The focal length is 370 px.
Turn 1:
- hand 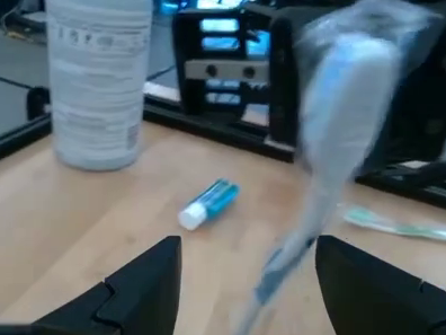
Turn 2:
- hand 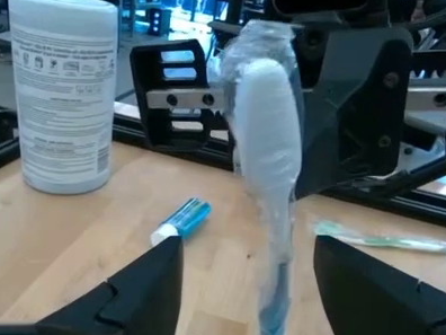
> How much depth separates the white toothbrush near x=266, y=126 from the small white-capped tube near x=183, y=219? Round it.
31 cm
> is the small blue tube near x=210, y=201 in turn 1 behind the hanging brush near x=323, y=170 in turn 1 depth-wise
Yes
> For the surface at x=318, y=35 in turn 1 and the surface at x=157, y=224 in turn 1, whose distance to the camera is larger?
The surface at x=157, y=224 in turn 1
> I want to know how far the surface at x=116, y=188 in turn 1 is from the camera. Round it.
42 cm
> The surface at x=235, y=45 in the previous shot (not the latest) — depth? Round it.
19 cm
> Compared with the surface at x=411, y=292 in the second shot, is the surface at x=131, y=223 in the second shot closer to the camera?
No
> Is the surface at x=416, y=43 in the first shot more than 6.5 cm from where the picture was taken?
Yes
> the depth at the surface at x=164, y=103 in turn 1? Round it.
62 cm
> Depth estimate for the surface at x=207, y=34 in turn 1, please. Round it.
19 cm
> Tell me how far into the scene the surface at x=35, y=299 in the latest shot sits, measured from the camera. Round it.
29 cm
